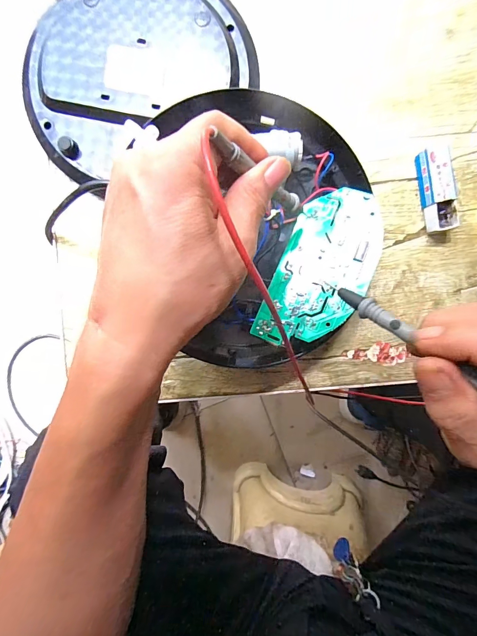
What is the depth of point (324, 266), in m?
0.275
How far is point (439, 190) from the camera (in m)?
0.295
